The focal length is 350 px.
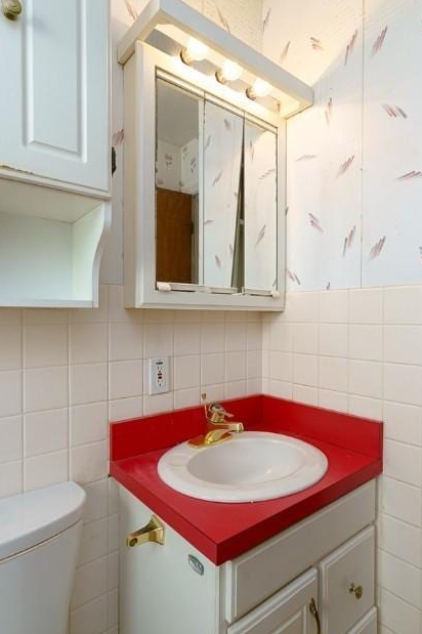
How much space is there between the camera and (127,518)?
1023 millimetres

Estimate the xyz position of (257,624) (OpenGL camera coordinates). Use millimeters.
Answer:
(99, -649, -738)

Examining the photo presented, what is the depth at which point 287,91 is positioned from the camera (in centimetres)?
119

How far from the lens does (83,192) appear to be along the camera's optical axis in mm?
774

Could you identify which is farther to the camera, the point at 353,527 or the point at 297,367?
the point at 297,367

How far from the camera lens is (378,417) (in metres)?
1.08

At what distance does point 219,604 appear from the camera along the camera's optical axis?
70 cm

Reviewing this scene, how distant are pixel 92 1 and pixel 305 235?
35.1 inches

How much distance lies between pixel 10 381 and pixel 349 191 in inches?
45.1

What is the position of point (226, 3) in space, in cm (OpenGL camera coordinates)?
(6, 117, -131)

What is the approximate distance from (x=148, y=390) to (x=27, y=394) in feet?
1.14

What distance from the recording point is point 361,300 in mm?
1119

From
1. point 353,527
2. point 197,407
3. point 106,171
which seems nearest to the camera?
point 106,171

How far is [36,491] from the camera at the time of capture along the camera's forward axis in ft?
3.01

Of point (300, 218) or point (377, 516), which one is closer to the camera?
point (377, 516)

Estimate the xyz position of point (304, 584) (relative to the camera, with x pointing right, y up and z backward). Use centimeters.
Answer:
(23, -64, -84)

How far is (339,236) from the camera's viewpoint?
3.87 ft

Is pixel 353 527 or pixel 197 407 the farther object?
pixel 197 407

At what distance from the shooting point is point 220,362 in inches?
51.5

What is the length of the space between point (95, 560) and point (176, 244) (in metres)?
0.97

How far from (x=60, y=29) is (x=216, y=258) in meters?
0.70

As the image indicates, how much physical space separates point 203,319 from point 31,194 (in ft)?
2.20

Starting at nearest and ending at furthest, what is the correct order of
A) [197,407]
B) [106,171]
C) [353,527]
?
[106,171], [353,527], [197,407]
